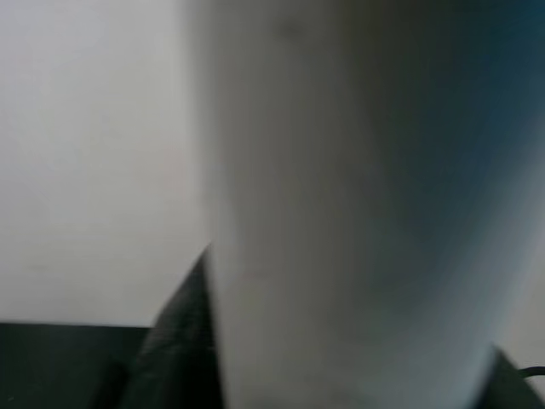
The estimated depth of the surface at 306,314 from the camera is 0.111 metres.
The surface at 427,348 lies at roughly 0.092 metres from the camera.
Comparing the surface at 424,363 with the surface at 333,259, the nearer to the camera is the surface at 424,363.
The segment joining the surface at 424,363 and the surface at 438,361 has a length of 0.004 metres.
